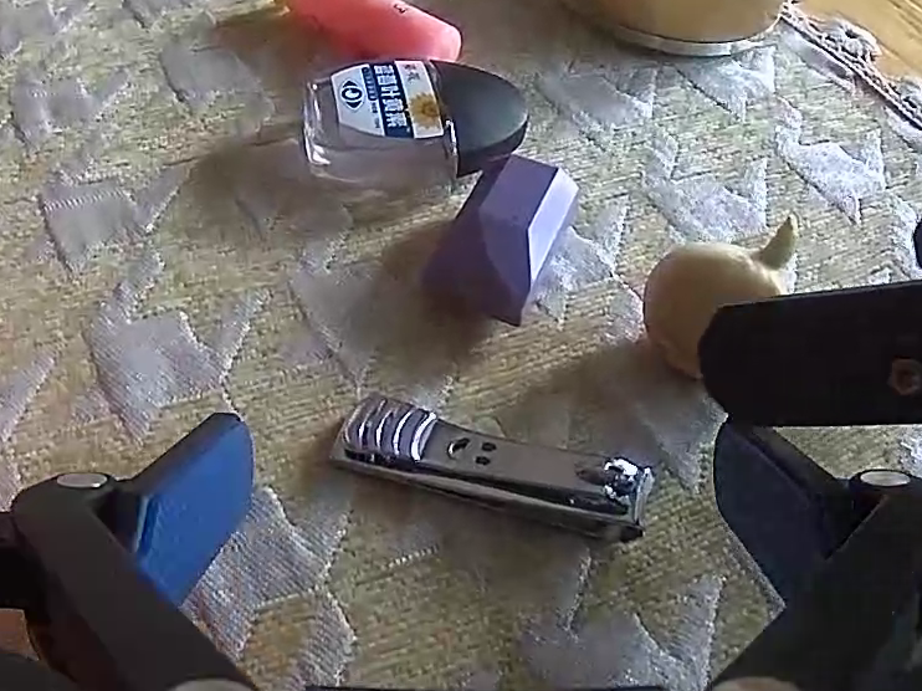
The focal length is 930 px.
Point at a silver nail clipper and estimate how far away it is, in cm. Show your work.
Position in the image: (496, 467)
Opposite edges: (338, 430), (645, 506)
Span in pixels = √((645 − 338)² + (506 − 430)²) = 316 px
Real span ≈ 5.6 cm
Depth = focal length × real span ÷ span in pixels = 930 × 5.6 ÷ 316 = 16.5 cm
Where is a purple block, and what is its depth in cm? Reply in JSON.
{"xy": [502, 250], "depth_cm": 18.3}
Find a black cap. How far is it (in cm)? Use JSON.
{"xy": [488, 117], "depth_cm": 21.6}
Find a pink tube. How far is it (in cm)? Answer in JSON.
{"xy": [365, 8], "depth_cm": 24.1}
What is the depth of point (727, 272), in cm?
16.8
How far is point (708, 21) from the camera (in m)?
0.255
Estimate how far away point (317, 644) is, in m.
0.136
